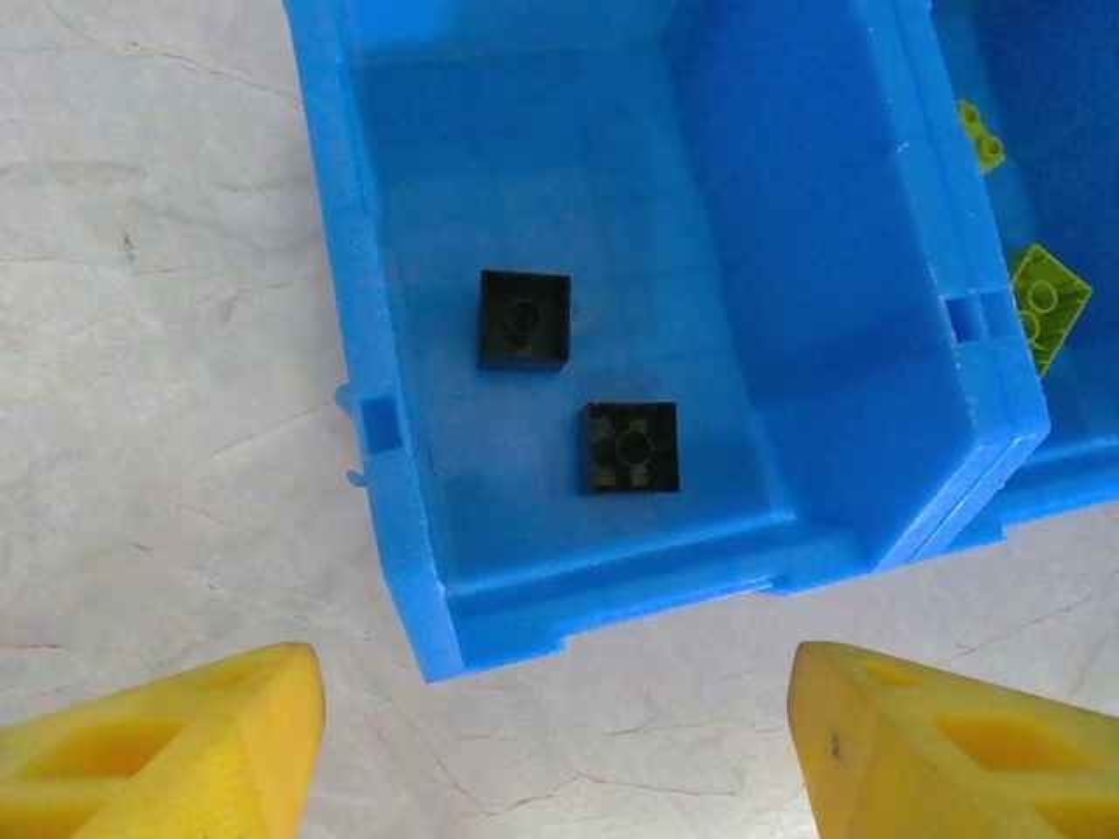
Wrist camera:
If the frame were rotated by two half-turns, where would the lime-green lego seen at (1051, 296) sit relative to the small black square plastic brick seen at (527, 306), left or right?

Right

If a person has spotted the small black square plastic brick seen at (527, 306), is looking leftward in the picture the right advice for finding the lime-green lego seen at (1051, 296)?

No

